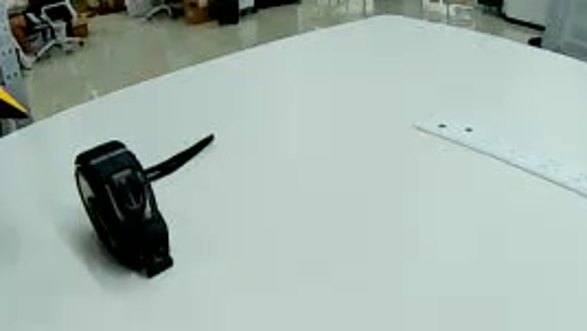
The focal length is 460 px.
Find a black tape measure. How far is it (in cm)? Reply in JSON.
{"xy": [112, 180], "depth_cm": 33.0}
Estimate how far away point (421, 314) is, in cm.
29.0
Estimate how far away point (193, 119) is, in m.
0.60
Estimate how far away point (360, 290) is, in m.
0.32
